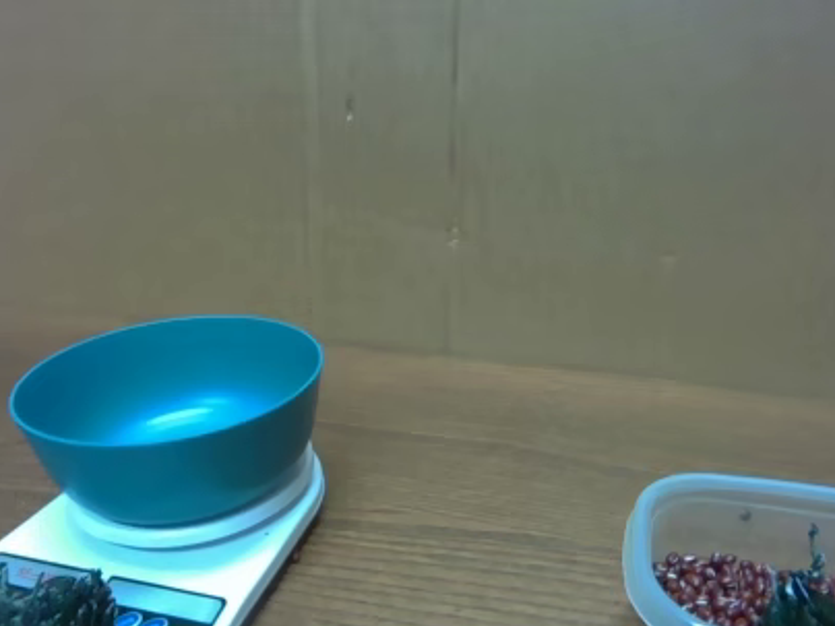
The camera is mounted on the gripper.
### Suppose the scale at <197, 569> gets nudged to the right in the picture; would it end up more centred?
yes

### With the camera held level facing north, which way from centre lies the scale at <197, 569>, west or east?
west

